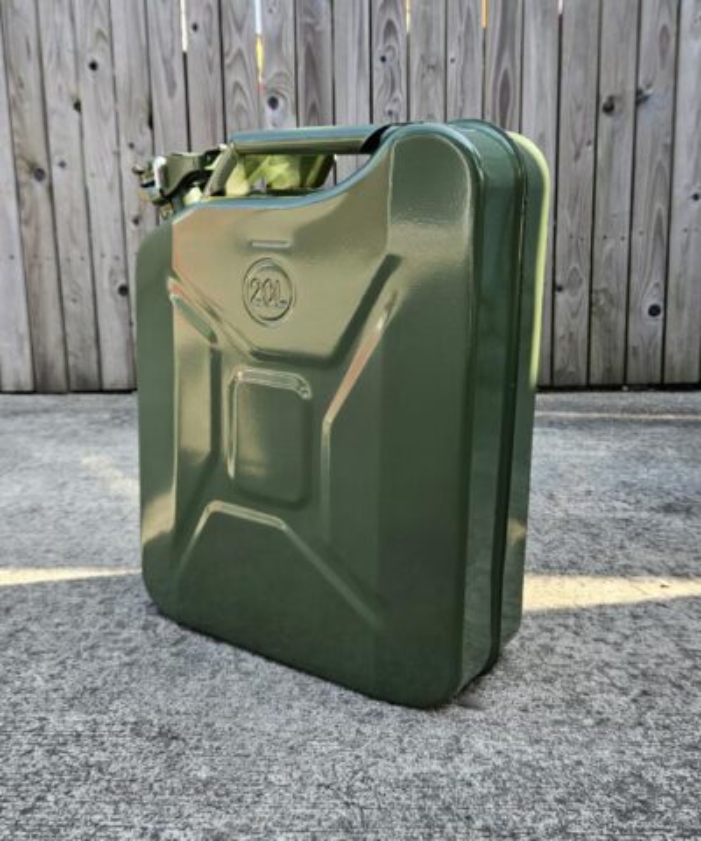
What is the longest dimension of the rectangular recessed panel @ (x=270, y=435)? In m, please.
0.107 m
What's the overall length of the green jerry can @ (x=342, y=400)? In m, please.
0.449 m
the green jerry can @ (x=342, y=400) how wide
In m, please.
0.316 m
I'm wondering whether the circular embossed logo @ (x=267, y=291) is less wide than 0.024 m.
No
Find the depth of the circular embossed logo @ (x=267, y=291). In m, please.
1.154 m
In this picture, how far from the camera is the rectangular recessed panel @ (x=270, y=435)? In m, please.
1.176 m
